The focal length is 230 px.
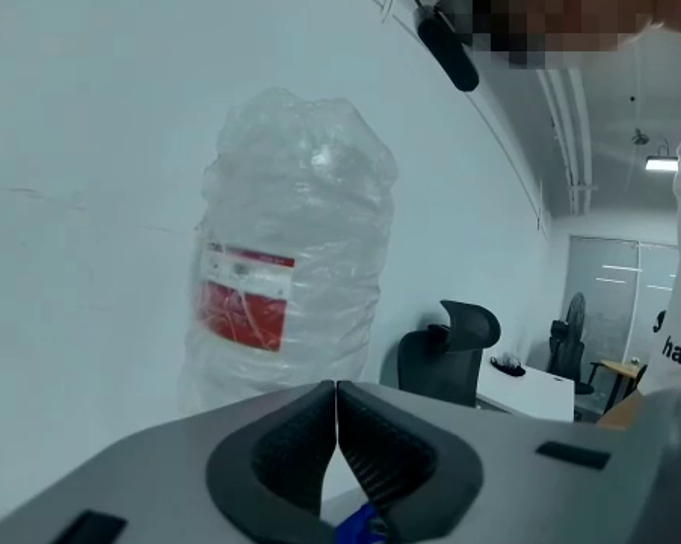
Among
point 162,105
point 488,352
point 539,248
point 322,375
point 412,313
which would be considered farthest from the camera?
point 539,248

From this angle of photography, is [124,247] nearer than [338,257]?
No

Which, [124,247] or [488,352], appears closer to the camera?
[124,247]

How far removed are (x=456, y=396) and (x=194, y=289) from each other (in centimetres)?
95.8

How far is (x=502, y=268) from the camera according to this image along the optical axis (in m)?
1.27

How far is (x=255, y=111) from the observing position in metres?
0.19

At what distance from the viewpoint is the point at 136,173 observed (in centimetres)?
28.0

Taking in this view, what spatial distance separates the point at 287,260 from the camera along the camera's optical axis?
208 millimetres

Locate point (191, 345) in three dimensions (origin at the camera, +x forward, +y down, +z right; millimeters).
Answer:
(236, 89, -179)

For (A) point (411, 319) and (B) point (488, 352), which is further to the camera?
(B) point (488, 352)

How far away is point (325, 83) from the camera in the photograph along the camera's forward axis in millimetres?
458

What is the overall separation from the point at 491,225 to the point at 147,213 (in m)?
1.39

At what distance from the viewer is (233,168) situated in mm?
202

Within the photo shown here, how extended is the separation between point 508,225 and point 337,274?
5.081ft

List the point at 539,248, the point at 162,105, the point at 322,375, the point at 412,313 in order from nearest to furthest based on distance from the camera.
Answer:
the point at 322,375
the point at 162,105
the point at 412,313
the point at 539,248

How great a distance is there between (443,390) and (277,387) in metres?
0.75

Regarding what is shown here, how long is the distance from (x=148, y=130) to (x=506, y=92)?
2.21 metres

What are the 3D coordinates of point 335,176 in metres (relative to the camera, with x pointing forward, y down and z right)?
(0.211, -0.093, -0.004)

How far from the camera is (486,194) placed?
1.03 meters

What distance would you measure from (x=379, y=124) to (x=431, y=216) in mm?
346

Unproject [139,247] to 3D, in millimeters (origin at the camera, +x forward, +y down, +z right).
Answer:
(298, -41, -330)

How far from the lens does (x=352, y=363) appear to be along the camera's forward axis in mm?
278

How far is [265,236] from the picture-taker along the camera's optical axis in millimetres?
204
